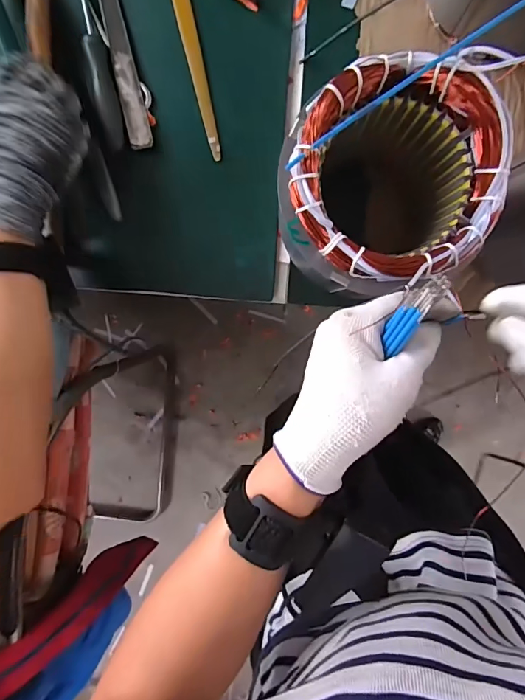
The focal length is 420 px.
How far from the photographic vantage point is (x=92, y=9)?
0.42 meters

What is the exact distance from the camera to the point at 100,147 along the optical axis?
0.44 meters

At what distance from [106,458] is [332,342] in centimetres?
121.1

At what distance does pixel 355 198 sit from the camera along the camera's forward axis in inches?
16.53

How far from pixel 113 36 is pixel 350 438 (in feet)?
1.49

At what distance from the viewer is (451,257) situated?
260mm

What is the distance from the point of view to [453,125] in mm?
284

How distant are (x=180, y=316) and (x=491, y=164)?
3.370ft

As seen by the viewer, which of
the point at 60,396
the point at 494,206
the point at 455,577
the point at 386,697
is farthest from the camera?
the point at 60,396

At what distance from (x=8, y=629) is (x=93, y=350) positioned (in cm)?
43.1

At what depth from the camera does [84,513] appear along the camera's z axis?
0.85 meters

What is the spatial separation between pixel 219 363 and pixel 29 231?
89.0 cm

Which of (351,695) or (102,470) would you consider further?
(102,470)

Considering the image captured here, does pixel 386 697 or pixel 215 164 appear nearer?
pixel 386 697

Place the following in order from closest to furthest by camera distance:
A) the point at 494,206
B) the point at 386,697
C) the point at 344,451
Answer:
1. the point at 386,697
2. the point at 344,451
3. the point at 494,206

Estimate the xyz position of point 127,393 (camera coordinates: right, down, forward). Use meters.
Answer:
(-0.399, 0.130, 1.276)

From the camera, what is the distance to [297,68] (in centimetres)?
41.4

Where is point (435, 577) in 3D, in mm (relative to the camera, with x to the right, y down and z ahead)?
(145, 190, 346)

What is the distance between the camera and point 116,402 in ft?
4.19

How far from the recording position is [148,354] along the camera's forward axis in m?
1.25

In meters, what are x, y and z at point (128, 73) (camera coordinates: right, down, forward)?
(-0.131, -0.273, 0.426)

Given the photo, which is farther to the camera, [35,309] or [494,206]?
[35,309]

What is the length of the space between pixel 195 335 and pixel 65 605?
2.313 ft
